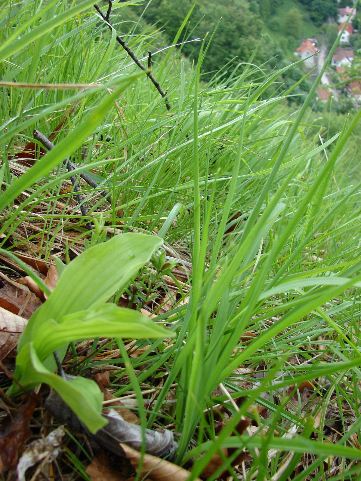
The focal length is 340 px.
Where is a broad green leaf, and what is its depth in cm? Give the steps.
Location: (93, 279)
Edge pixels: (18, 345), (155, 235)
Size in pixels = √((155 − 18)² + (345 − 235)²) = 176 px
Physical size ≈ 10.5 cm
Depth = focal length × physical size ÷ size in pixels = 340 × 10.5 ÷ 176 = 20.3 cm
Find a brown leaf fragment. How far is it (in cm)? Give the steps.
Location: (115, 430)
Edge pixels: (44, 404), (174, 451)
Size in pixels = √((174 − 44)² + (451 − 404)²) = 138 px
Physical size ≈ 7.9 cm
Depth = focal length × physical size ÷ size in pixels = 340 × 7.9 ÷ 138 = 19.5 cm
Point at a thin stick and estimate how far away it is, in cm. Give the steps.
Location: (132, 55)
Edge pixels: (96, 4), (171, 108)
Size in pixels = √((171 − 96)² + (108 − 4)²) = 128 px
Physical size ≈ 15.5 cm
Depth = focal length × physical size ÷ size in pixels = 340 × 15.5 ÷ 128 = 41.2 cm
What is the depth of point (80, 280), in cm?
20.4
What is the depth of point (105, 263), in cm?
21.0
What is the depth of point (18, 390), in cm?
20.1
